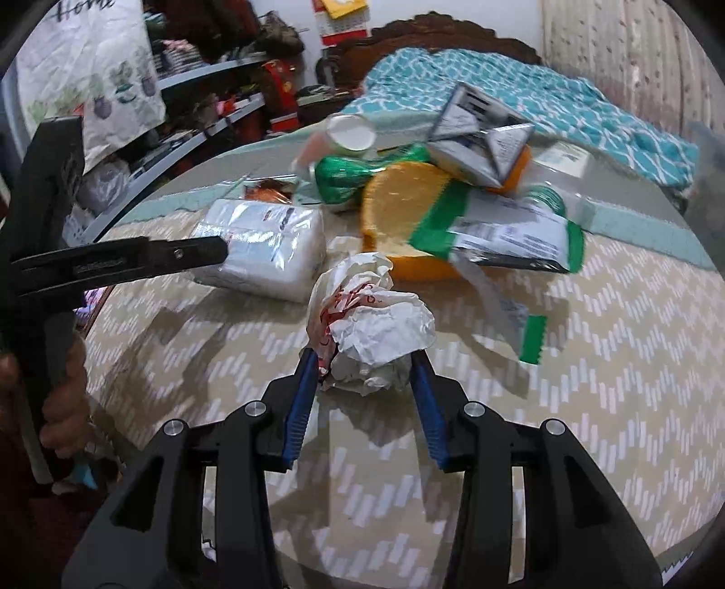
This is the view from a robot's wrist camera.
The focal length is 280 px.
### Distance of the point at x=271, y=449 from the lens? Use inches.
2.5

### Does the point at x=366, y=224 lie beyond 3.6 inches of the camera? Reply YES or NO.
YES

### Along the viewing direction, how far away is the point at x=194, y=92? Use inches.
40.8

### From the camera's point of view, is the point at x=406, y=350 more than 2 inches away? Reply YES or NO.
YES

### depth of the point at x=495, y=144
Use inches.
4.6

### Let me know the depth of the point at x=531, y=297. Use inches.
6.4

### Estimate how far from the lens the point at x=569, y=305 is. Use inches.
6.0

